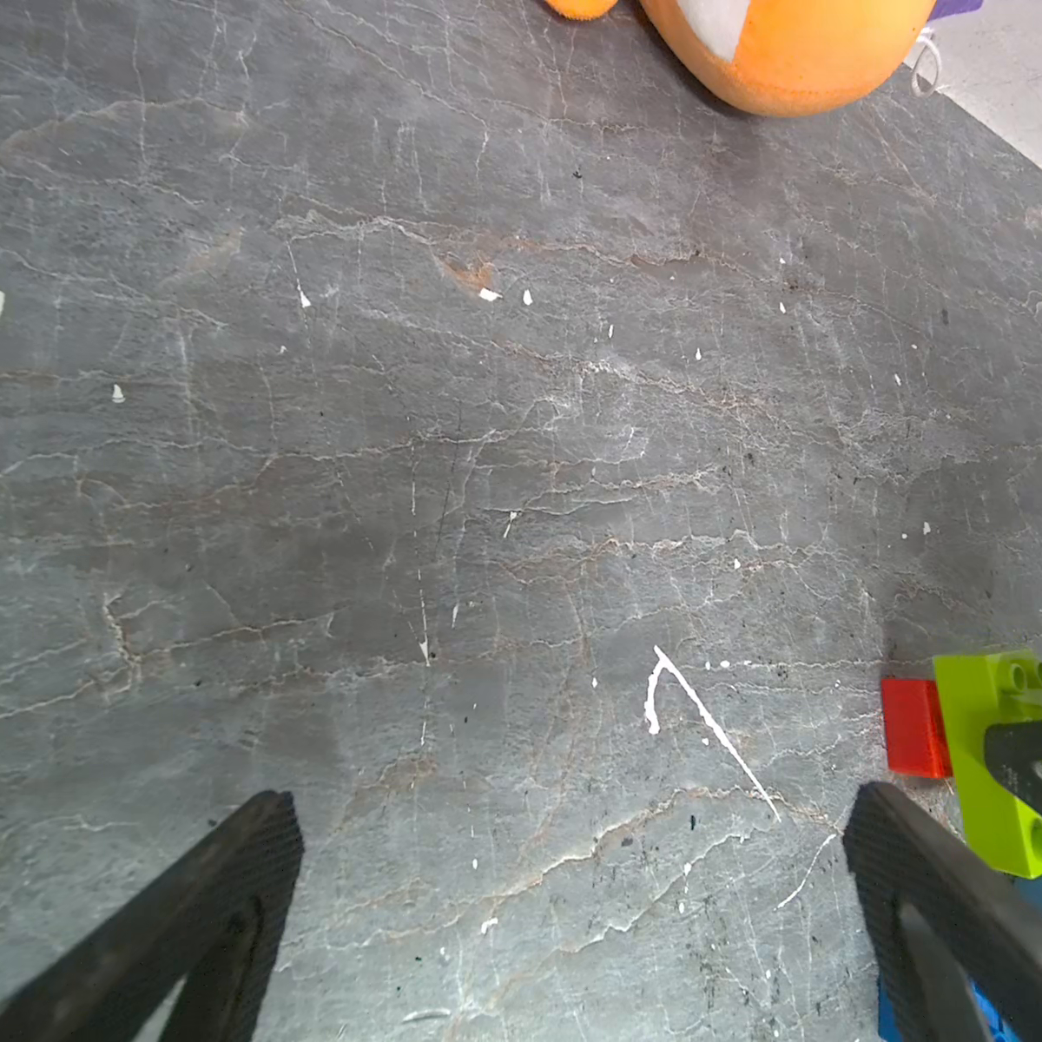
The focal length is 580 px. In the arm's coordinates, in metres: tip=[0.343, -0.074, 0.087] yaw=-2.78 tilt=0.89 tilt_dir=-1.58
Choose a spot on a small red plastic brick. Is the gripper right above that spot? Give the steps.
Small red plastic brick: at (914, 728)
Going straight down, the gripper lands at: (461, 785)
Offset right in the picture ≈ 0.165 m
Offset up in the picture ≈ 0.012 m
Picture right, in the arm's axes = (cos(yaw), sin(yaw)) = (cos(-2.78), sin(-2.78)) = (-0.935, -0.354)
Picture up, in the arm's axes = (-sin(yaw), cos(yaw)) = (0.354, -0.935)
Move = offset right × picture right + offset up × picture up = 0.165 × (-0.935, -0.354) + 0.012 × (0.354, -0.935) = (-0.150, -0.070) m
Goal = tip + move = (0.343, -0.074) + (-0.150, -0.070) = (0.193, -0.144) m
Length of the move = √((-0.150)² + (-0.070)²) = 0.166 m
Lined up (within 0.02 m)? 0.166 ≥ 0.02, so no
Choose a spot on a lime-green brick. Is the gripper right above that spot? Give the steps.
Lime-green brick: at (989, 685)
Going straight down, the gripper lands at: (461, 785)
Offset right in the picture ≈ 0.166 m
Offset up in the picture ≈ 0.025 m
Picture right, in the arm's axes = (cos(yaw), sin(yaw)) = (cos(-2.78), sin(-2.78)) = (-0.935, -0.354)
Picture up, in the arm's axes = (-sin(yaw), cos(yaw)) = (0.354, -0.935)
Move = offset right × picture right + offset up × picture up = 0.166 × (-0.935, -0.354) + 0.025 × (0.354, -0.935) = (-0.146, -0.082) m
Goal = tip + move = (0.343, -0.074) + (-0.146, -0.082) = (0.197, -0.156) m
Length of the move = √((-0.146)² + (-0.082)²) = 0.167 m
Lined up (within 0.02 m)? 0.167 ≥ 0.02, so no
